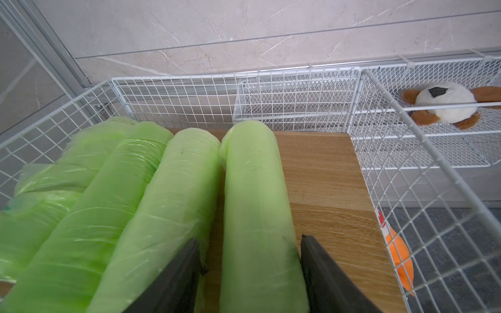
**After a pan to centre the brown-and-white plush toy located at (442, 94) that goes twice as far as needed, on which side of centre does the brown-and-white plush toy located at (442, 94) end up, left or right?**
Left

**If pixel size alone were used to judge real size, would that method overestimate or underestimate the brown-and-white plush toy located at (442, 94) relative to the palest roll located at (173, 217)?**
Underestimate

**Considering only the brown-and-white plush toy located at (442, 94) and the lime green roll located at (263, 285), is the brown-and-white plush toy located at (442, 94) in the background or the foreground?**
The background

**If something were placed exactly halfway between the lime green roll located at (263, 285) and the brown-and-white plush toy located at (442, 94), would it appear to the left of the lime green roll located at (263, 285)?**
No

